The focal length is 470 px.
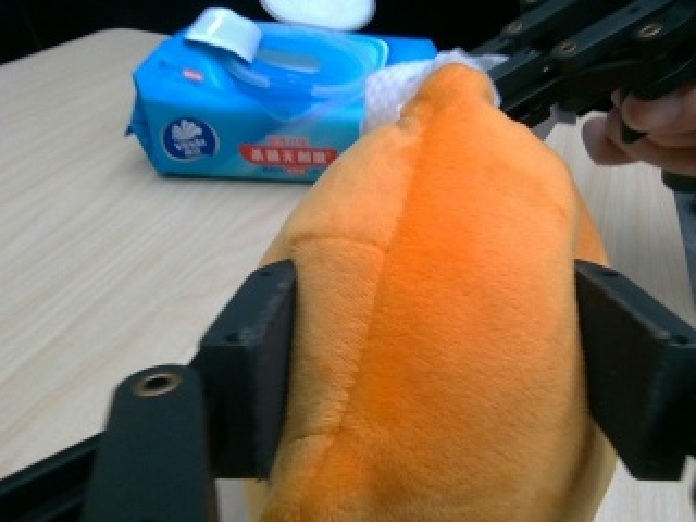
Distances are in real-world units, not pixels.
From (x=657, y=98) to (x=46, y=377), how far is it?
256 millimetres

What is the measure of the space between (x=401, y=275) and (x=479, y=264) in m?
0.014

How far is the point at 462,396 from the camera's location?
7.6 cm

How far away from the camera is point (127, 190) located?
314 millimetres

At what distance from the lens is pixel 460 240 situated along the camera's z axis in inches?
3.33

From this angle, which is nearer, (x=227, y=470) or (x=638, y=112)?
(x=227, y=470)

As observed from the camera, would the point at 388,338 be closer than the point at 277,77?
Yes

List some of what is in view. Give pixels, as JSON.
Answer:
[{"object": "wipe", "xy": [401, 88]}]

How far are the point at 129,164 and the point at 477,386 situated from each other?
1.070 feet

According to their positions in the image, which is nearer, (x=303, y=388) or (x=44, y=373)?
(x=303, y=388)

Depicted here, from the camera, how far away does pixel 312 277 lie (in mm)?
90

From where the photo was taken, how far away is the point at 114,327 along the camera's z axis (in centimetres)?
22.9

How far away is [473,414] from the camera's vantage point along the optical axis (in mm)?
75

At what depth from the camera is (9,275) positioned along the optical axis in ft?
0.840

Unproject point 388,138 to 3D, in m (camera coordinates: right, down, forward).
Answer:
(0.009, -0.026, 0.100)

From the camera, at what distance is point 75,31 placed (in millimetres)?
1263

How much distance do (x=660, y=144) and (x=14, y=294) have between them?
30.6 cm

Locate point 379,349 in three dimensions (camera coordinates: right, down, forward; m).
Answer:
(0.006, 0.015, 0.081)
